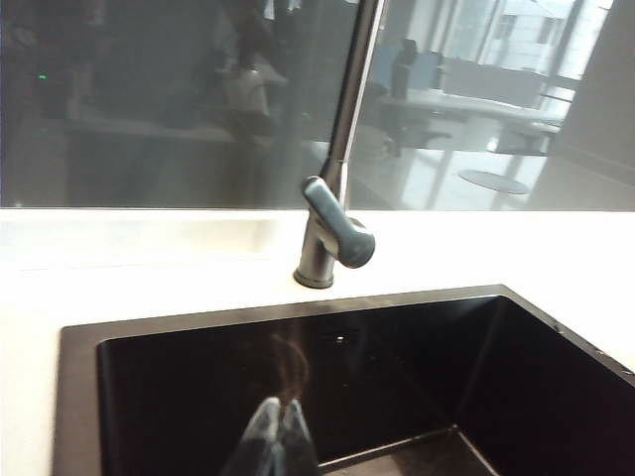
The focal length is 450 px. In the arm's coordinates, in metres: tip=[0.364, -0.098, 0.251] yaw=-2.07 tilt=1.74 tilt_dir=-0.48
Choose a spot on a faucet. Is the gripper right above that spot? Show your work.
Faucet: at (333, 235)
Going straight down, the gripper lands: below the picture
Gap right in the picture ≈ 0.024 m
Gap up in the picture ≈ 0.325 m
Picture right, in the arm's axes = (cos(yaw), sin(yaw)) = (cos(-2.07), sin(-2.07)) = (-0.479, -0.878)
Picture up, in the arm's axes = (-sin(yaw), cos(yaw)) = (0.878, -0.479)
Move = gap right × picture right + gap up × picture up = 0.024 × (-0.479, -0.878) + 0.325 × (0.878, -0.479) = (0.274, -0.177) m
Target = tip + move = (0.364, -0.098) + (0.274, -0.177) = (0.638, -0.275) m
Length of the move = √(0.274² + (-0.177)²) = 0.326 m
Lined up (within 0.02 m)? 0.326 ≥ 0.02, so no
